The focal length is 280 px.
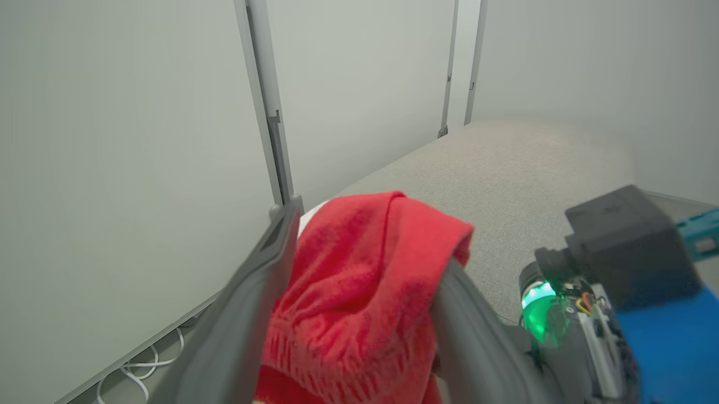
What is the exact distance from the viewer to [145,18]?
0.46 metres

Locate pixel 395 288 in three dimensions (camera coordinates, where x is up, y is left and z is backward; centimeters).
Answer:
(-2.8, -1.0, -8.0)

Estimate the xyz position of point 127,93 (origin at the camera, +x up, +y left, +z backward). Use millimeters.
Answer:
(176, 410, -468)

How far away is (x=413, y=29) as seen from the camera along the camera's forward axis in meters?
1.06

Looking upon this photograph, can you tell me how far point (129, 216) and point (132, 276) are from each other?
13.4cm

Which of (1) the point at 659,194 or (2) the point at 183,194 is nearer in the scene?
(2) the point at 183,194

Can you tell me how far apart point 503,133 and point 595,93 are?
0.59m

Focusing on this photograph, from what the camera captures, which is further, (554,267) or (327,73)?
(327,73)

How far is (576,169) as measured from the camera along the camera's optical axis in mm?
639

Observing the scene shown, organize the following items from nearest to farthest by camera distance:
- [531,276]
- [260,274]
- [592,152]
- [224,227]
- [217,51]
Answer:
[260,274] < [531,276] < [217,51] < [224,227] < [592,152]

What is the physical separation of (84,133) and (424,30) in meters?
1.16

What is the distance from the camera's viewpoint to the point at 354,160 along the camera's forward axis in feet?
3.38

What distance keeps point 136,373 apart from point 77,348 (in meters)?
0.16

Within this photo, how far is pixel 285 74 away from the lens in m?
0.70

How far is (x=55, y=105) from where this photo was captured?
399 mm

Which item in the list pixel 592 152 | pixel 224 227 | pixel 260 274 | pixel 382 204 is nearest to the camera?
pixel 260 274

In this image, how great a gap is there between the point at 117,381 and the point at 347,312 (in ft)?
2.77

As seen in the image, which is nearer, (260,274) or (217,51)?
(260,274)

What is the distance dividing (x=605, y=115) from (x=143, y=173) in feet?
5.18

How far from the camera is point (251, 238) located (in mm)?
765

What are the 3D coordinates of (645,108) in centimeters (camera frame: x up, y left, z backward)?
(33.1, -110.9, -101.0)

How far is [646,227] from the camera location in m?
0.08

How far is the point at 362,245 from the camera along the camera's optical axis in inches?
3.87
